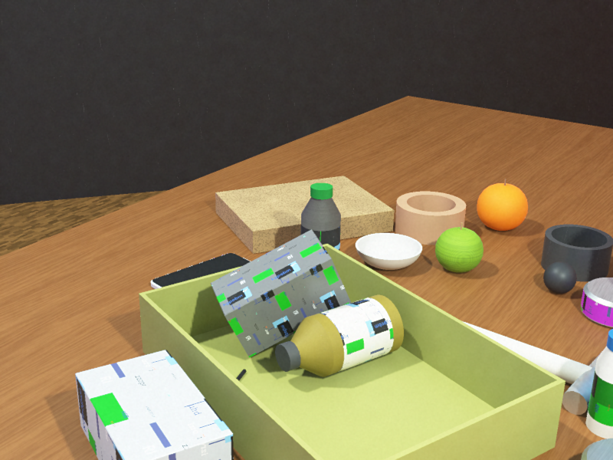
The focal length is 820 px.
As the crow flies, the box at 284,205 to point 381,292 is 359 millimeters.
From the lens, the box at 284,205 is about 1283 millimeters away.
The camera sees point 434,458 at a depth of 682 millimeters.
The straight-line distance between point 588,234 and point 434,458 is 614 millimeters.
